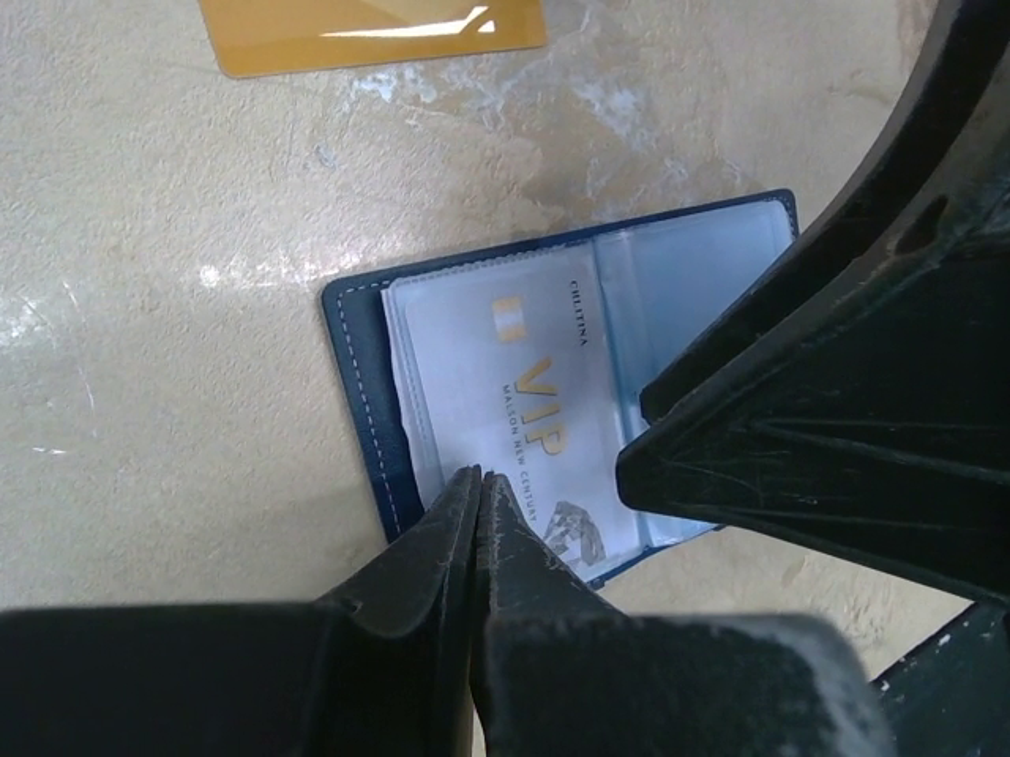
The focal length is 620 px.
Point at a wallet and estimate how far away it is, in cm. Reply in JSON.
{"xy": [507, 358], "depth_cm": 15.8}
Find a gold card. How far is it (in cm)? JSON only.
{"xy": [261, 38], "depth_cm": 13.7}
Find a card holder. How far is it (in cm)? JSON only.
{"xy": [671, 268], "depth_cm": 18.0}
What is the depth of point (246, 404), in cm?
14.2
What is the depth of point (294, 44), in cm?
14.1
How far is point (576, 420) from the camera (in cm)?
16.9
